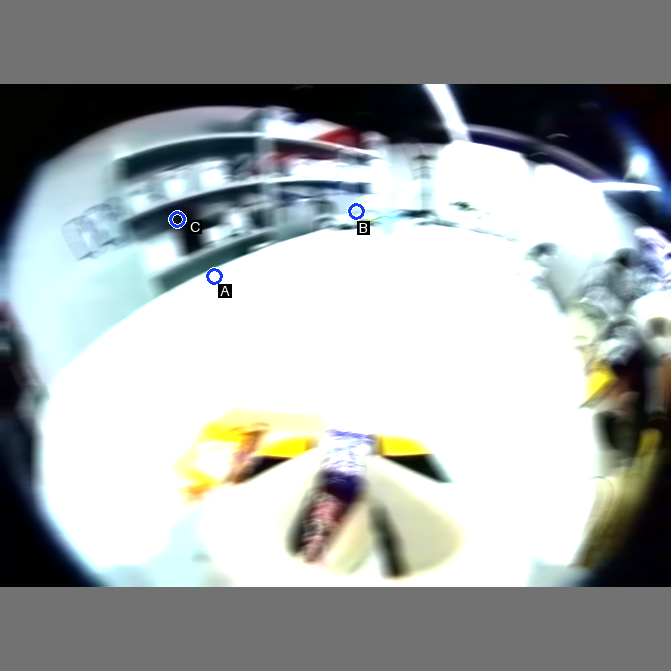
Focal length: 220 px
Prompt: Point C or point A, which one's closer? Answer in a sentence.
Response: The nearer to the camera, of point A and point C, is point A.

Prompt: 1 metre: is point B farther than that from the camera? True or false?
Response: true

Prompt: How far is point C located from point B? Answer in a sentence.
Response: A straight line from point C to point B would be 2.054 metres long.

